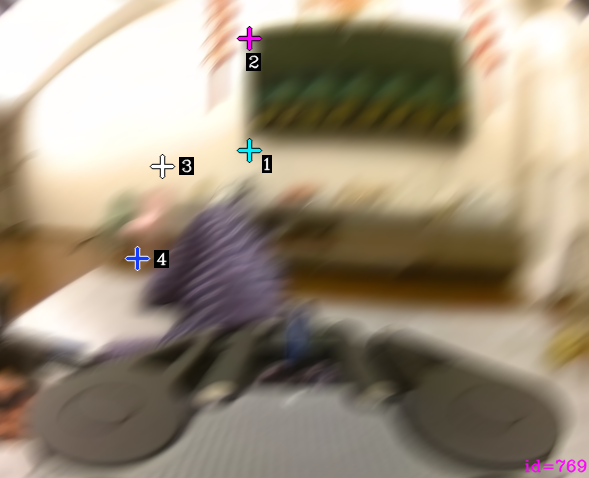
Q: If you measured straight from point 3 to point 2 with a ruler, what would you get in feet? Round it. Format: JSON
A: {"estimate_ft": 4}
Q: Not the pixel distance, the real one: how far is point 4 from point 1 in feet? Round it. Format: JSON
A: {"estimate_ft": 4}
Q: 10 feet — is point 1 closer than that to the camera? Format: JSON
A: {"estimate": true}
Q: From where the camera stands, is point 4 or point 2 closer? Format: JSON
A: {"estimate": "point 2"}
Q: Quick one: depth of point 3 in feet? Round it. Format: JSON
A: {"estimate_ft": 7}
